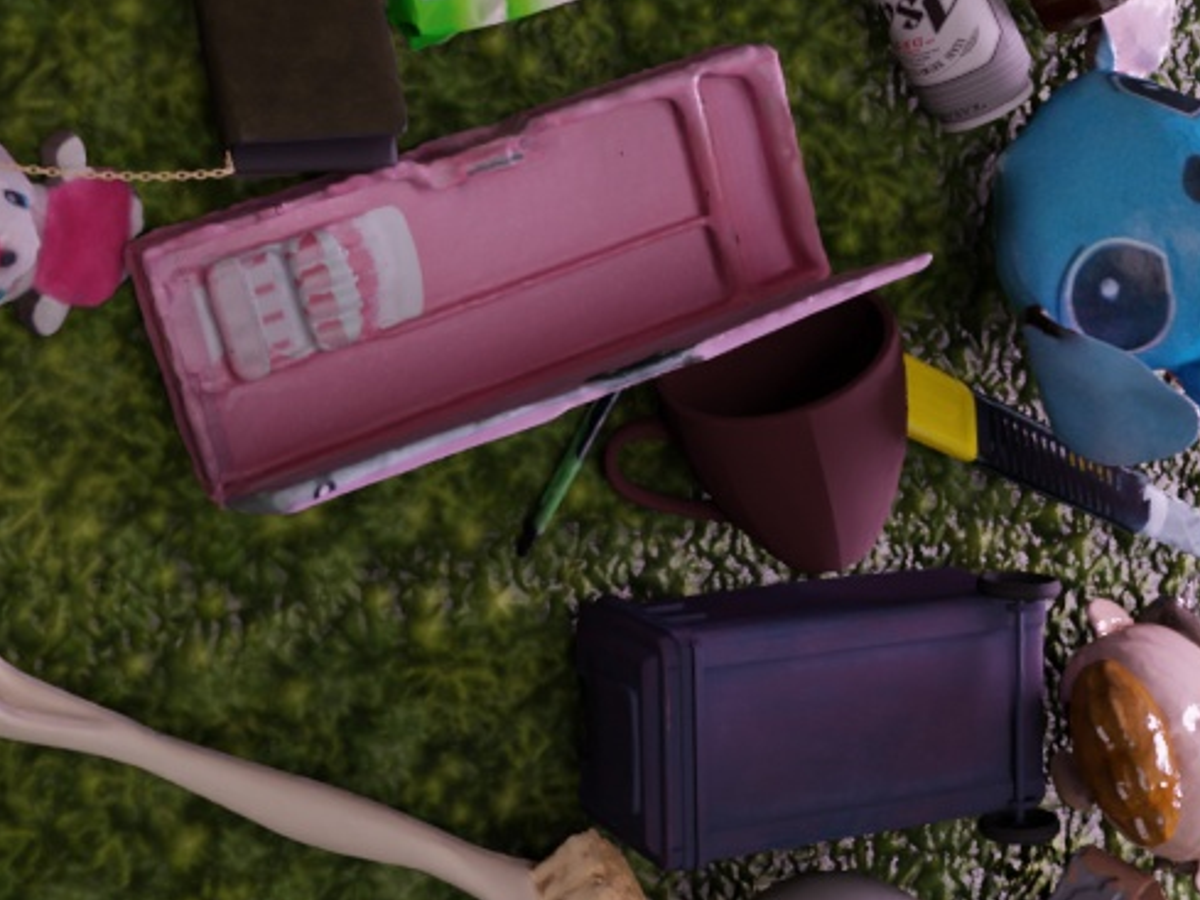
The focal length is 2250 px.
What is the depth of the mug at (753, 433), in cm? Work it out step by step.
Endpoints: (602, 447), (907, 445)
Physical span ≈ 10.9 cm
Apparent span = √((907 - 602)² + (447 - 445)²) = 305 px
Depth = focal length · physical span / apparent span = 2250 · 10.9 / 305 = 80.4 cm
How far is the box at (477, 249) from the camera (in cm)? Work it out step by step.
Endpoints: (207, 492), (928, 254)
Physical span ≈ 24.2 cm
Apparent span = √((928 - 207)² + (492 - 254)²) = 759 px
Depth = focal length · physical span / apparent span = 2250 · 24.2 / 759 = 71.7 cm
